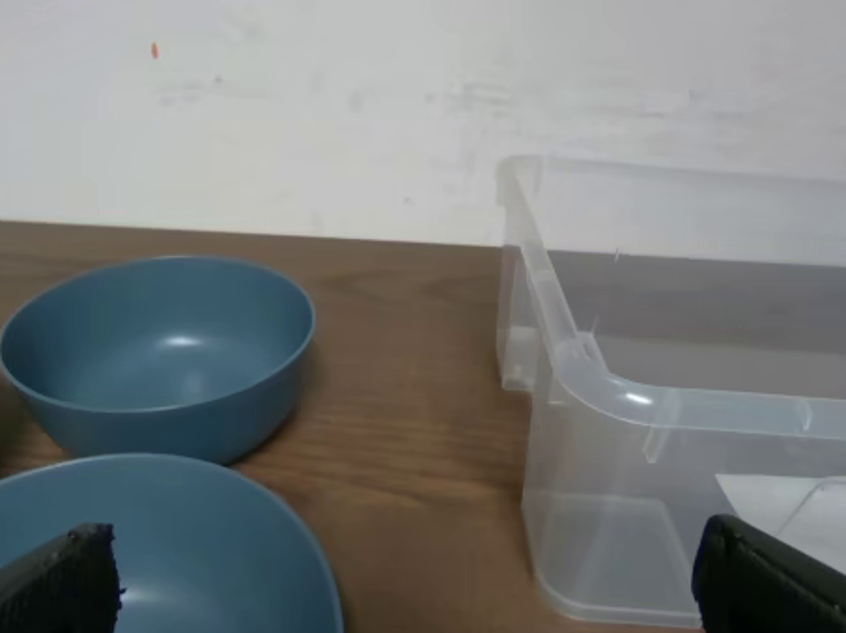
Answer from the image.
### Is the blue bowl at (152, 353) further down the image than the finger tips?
no

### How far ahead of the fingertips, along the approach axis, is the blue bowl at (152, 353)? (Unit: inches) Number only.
11.2

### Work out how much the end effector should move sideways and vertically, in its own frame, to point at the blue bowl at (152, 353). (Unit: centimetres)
16.0 to the left / 11.4 down

